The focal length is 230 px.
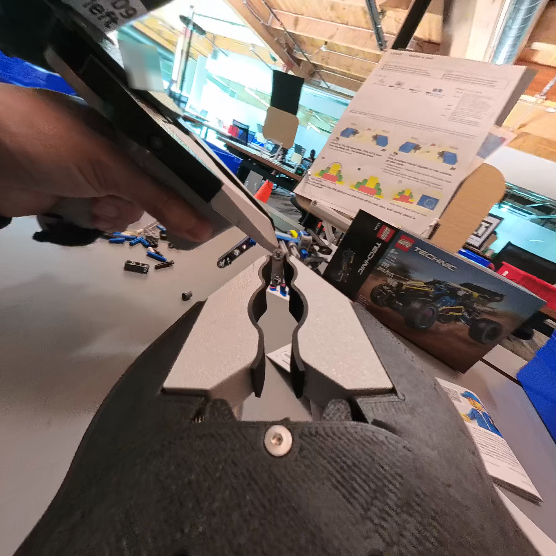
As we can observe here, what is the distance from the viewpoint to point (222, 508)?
0.041 meters

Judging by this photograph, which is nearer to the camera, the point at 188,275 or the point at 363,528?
the point at 363,528

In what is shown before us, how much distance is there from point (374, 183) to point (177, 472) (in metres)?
0.534

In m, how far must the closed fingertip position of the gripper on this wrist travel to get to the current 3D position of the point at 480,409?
0.316

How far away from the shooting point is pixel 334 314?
0.289 ft

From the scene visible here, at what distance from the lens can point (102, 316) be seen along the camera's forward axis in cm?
19.0

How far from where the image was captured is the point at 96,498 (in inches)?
1.65

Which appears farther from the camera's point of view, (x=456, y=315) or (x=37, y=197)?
(x=456, y=315)

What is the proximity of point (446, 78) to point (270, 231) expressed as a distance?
63.0 cm

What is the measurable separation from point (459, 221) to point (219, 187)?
457 mm

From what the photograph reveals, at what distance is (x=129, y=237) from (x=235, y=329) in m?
0.279

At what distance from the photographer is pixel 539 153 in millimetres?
4774

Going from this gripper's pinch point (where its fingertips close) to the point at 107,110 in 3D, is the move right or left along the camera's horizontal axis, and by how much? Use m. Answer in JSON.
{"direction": "left", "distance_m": 0.078}

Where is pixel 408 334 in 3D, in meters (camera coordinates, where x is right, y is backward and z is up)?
(0.206, -0.368, -0.089)

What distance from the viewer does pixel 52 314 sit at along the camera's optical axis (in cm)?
17.5

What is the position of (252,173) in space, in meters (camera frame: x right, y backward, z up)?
(-0.307, -2.795, 1.258)

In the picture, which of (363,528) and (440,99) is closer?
(363,528)

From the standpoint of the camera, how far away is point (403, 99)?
50.6cm

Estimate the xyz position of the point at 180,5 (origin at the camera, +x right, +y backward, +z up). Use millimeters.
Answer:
(-1709, -4103, 4796)

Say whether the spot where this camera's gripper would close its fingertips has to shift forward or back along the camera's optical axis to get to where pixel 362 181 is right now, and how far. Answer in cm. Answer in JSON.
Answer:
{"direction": "forward", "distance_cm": 33.1}

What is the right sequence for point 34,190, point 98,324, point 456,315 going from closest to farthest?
1. point 34,190
2. point 98,324
3. point 456,315

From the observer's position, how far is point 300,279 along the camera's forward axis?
10.9cm

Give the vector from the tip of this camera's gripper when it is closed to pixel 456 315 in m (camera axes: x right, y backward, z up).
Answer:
(0.254, -0.179, -0.068)

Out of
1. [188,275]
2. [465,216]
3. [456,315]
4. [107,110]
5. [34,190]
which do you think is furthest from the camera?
[465,216]

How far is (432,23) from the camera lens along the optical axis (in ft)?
11.848

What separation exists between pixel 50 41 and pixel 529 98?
19.517ft

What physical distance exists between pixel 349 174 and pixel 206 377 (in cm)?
52.5
